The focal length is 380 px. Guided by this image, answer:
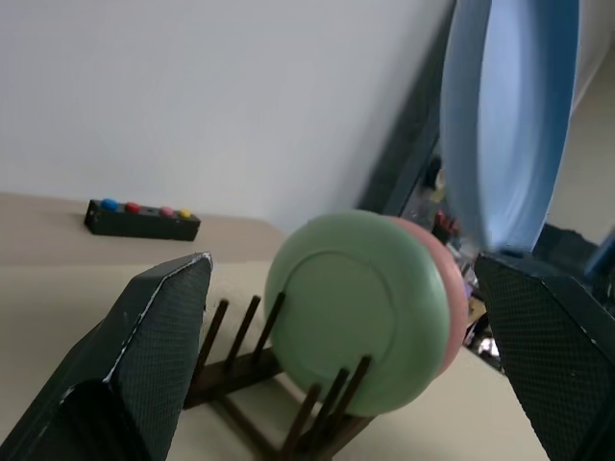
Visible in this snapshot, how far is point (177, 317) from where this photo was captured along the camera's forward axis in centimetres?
7.9

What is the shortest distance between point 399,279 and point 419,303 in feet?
0.073

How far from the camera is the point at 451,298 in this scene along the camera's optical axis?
12.41 inches

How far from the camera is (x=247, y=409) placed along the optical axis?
323mm

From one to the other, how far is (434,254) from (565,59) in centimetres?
17.7

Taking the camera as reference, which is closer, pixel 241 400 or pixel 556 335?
pixel 556 335

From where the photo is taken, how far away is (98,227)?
51.7cm

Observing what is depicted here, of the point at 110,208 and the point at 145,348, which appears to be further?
the point at 110,208

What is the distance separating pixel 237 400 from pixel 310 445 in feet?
0.251

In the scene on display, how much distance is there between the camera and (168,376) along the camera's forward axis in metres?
0.074

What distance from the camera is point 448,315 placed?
11.12 inches

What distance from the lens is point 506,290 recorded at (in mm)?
86

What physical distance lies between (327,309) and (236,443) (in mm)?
125

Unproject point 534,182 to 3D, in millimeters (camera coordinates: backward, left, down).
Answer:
(-312, -190, -43)

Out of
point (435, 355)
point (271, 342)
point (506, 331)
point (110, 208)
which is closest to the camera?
point (506, 331)

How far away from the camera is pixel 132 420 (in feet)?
0.201

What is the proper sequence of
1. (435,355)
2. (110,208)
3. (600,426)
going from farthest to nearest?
(110,208) > (435,355) > (600,426)

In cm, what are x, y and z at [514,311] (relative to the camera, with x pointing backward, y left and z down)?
(-8.3, -4.6, 1.7)

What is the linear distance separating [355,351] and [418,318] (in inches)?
2.25

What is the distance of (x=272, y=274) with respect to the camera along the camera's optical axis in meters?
0.346

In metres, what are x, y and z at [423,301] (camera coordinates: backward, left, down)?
(-0.276, -0.085, 0.049)

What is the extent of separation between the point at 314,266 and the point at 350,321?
5.3 centimetres

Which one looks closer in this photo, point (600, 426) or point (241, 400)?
point (600, 426)
